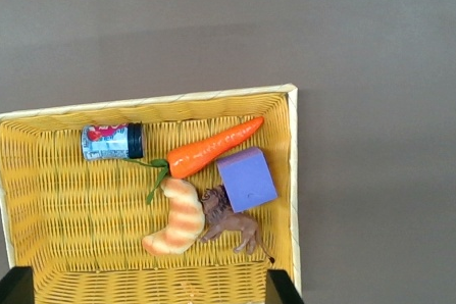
**Question:** Project the fingertip-to-yellow basket located at column 77, row 214 vector onto the approach axis: how long is it? (in cm) Format: JSON
**Answer:** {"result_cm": 40}

**Question:** How far should the hand move laterally to line up with the yellow basket located at column 77, row 214? (in cm) Format: JSON Use signs: + is right.
**Answer:** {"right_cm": -13}

**Question:** how far left or right do the fingers have to go to be in line with the carrot located at column 185, row 160
(in cm) Format: JSON Use signs: + is right.
**Answer:** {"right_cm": 2}

**Question:** What is the distance between the camera and the carrot located at column 185, row 160? (in cm) Format: JSON
**Answer:** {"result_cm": 52}

